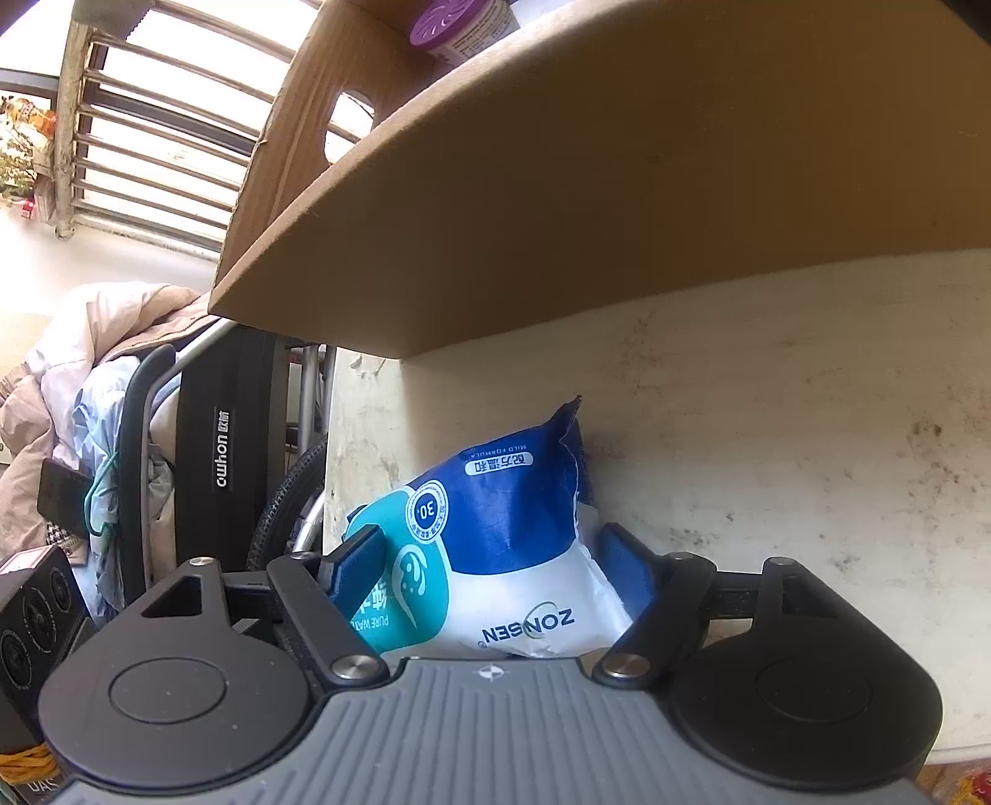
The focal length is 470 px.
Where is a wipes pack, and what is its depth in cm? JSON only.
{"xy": [490, 566], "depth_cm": 10.5}
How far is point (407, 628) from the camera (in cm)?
11.3
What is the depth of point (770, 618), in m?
0.062
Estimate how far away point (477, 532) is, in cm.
10.9
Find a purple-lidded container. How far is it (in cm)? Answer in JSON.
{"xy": [452, 29], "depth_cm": 19.6}
